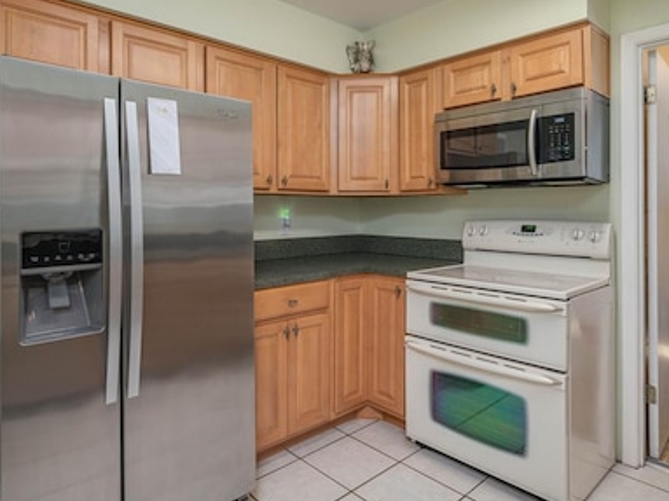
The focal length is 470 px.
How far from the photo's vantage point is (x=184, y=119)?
1.68 metres

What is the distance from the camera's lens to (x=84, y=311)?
5.00 ft

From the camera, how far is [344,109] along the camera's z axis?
9.73 ft

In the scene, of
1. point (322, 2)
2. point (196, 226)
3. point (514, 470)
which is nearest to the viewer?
point (196, 226)

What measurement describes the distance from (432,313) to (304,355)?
0.70 metres

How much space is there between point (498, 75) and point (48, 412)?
2519mm

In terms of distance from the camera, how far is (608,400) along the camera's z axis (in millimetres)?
2413

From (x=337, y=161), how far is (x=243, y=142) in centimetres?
118

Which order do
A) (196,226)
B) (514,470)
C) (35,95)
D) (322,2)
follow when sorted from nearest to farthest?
(35,95), (196,226), (514,470), (322,2)

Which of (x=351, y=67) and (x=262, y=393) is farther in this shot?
(x=351, y=67)

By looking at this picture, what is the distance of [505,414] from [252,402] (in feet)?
3.72

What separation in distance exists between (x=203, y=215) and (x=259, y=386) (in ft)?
3.26

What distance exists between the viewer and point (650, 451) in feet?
8.37

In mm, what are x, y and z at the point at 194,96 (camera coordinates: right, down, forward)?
(-537, -588, 1717)

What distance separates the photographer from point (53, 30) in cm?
179

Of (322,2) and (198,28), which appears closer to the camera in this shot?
(198,28)

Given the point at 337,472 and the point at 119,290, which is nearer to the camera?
the point at 119,290

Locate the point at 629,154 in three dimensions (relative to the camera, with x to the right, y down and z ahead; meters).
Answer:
(1.44, -0.48, 2.37)

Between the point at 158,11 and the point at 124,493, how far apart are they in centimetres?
202

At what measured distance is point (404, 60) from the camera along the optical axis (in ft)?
9.59

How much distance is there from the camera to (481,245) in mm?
2852

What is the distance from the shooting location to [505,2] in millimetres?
2434

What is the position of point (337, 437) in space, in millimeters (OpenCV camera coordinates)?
(7, 1050, 2723)
